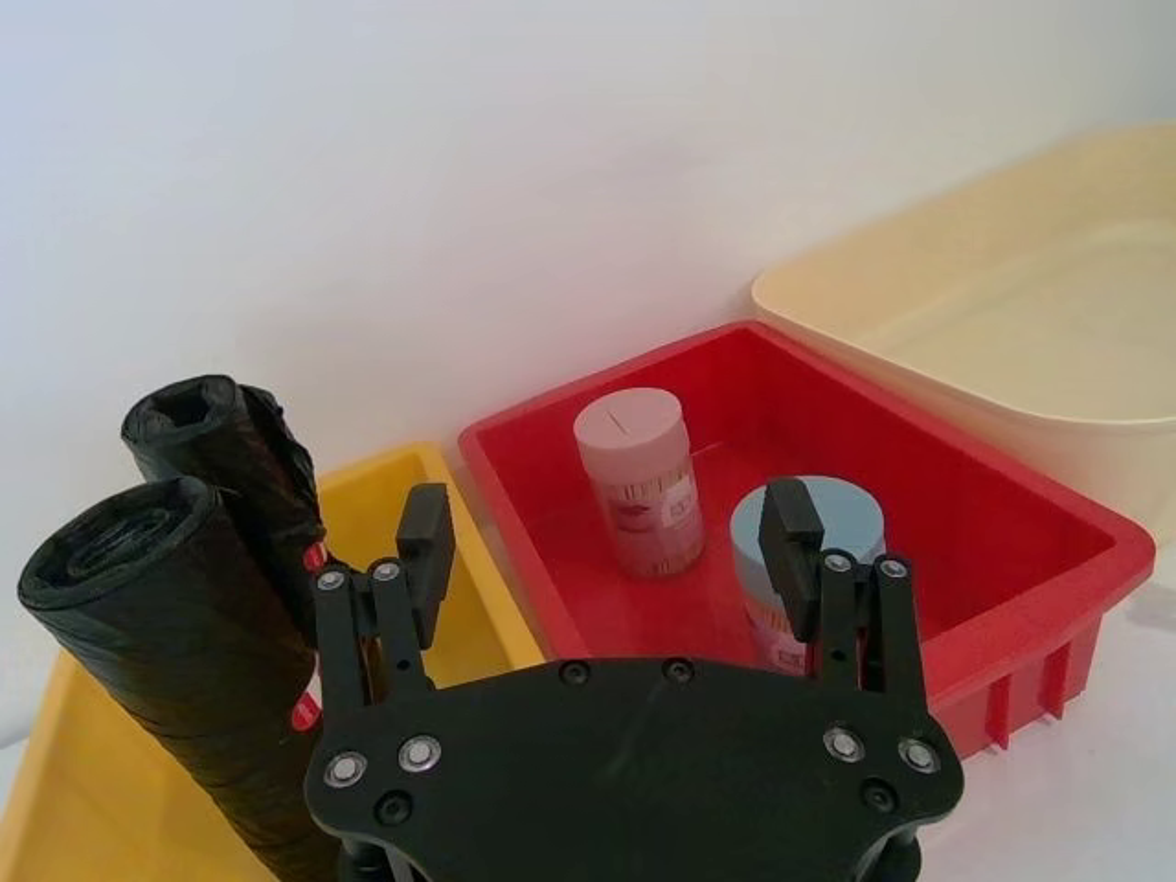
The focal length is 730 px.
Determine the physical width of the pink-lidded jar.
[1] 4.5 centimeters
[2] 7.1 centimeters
1

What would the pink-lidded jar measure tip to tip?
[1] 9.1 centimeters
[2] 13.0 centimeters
1

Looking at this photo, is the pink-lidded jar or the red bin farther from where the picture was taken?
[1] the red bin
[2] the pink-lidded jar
2

